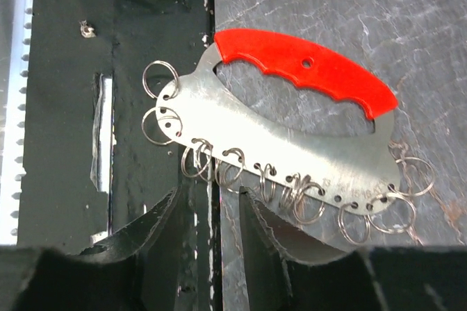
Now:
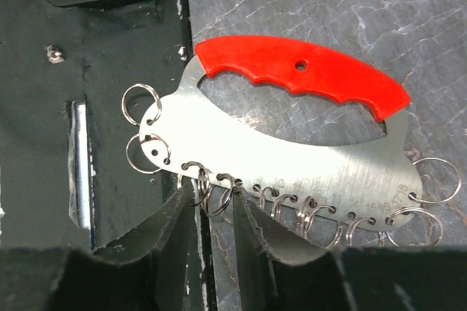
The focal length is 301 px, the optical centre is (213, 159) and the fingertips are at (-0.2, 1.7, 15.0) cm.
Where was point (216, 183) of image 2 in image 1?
[222, 159]
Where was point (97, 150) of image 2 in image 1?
[119, 121]
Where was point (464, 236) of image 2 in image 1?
[441, 220]
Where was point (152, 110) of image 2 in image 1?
[170, 86]
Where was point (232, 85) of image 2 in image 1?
[248, 73]
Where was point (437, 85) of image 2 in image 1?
[426, 89]
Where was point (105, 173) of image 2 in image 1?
[126, 142]
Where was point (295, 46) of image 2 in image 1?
[303, 46]
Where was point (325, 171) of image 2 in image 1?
[319, 158]
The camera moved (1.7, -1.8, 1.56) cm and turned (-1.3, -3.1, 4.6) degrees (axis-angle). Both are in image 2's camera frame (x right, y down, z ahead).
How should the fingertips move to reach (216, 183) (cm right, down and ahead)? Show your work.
Same point in image 1: (222, 159)
Lens distortion: small
Corrected for the turn = (222, 159) rotated by (1.3, 3.1, -4.6) degrees = (238, 151)
Disparity in y = 151 - 183 = -32 px
Pixels from centre = 151 - 159 = -8 px
Depth = (focal length * move down - pixels from centre * move ahead) / disparity = (301 * (-1.8) - (-8) * 1.56) / (-32) = (-541.8 - (-12.48)) / (-32) = -529.32 / (-32) = 16.5 cm
Right of the camera = (x - centre x) * depth / focal length = (216 - 213) * 16.5 / 301 = 0.2 cm
Down from the camera = (y - centre y) * depth / focal length = (183 - 159) * 16.5 / 301 = 1.3 cm
From the fingertips = (right, down, depth) - fingertips = (0.2, 1.3, 16.5) - (-0.2, 1.7, 15.0) = (0.4, -0.4, 1.5) cm
Would closing now pinch that exact spot? maybe
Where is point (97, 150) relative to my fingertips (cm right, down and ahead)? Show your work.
Same point in image 1: (119, 121)
Lens distortion: small
Corrected for the turn = (119, 121) rotated by (1.3, 3.1, -4.6) degrees = (133, 122)
Disparity in x = 133 - 97 = 36 px
Pixels from centre = 133 - 213 = -80 px
Depth = (focal length * move right - pixels from centre * move ahead) / disparity = (301 * 1.7 - (-80) * 1.56) / 36 = (511.7 - (-124.8)) / 36 = 636.5 / 36 = 17.7 cm
Right of the camera = (x - centre x) * depth / focal length = (97 - 213) * 17.7 / 301 = -6.8 cm
Down from the camera = (y - centre y) * depth / focal length = (150 - 159) * 17.7 / 301 = -0.5 cm
From the fingertips = (right, down, depth) - fingertips = (-6.8, -0.5, 17.7) - (-0.2, 1.7, 15.0) = (-6.6, -2.2, 2.7) cm
Would closing now pinch that exact spot? no
